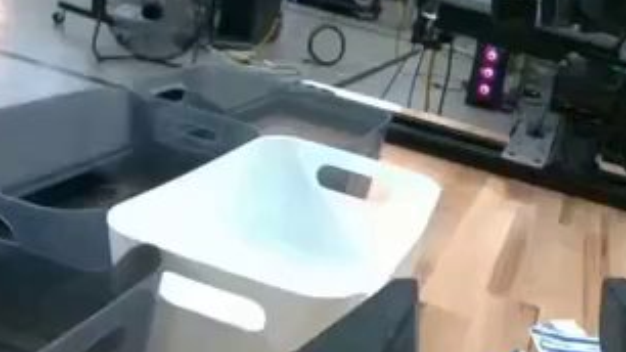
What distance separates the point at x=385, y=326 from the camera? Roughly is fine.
0.09 meters.
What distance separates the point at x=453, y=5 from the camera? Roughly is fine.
1.01 meters.
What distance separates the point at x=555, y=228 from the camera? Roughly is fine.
0.58 meters.
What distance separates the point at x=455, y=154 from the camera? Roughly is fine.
0.73 meters.
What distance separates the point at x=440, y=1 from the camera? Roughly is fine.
1.03 meters.
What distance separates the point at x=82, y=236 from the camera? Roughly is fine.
0.33 meters.
